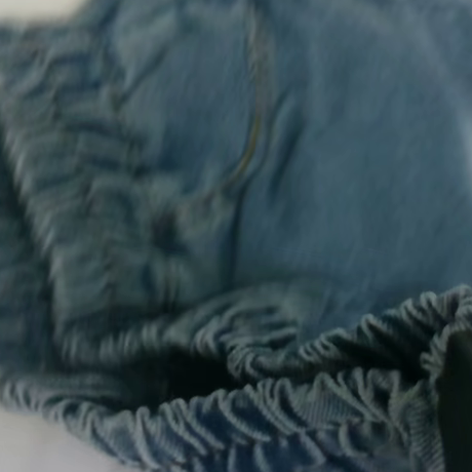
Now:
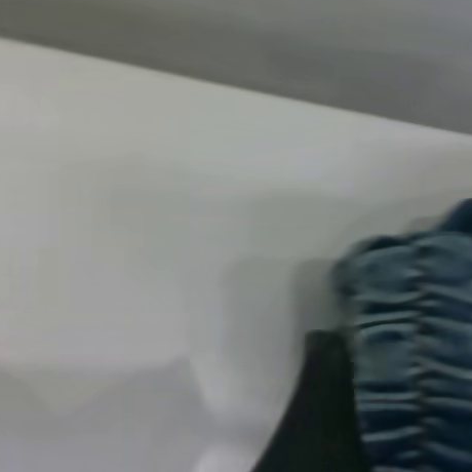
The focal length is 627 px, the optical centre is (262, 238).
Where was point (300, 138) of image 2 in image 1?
out of view
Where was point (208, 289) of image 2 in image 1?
out of view
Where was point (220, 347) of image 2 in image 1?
out of view
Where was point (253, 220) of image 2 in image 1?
out of view
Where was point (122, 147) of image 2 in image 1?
out of view
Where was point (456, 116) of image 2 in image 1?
out of view
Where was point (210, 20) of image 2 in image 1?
out of view
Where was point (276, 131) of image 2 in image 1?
out of view
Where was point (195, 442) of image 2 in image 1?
out of view
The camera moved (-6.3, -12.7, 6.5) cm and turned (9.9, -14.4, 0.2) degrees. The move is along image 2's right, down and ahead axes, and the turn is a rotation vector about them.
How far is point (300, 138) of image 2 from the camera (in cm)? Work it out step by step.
In image 1: out of view, so can't triangulate
Depth by eye ~ 21.7 cm
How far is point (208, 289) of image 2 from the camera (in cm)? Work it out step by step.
In image 1: out of view, so can't triangulate
Depth by eye ~ 18.2 cm
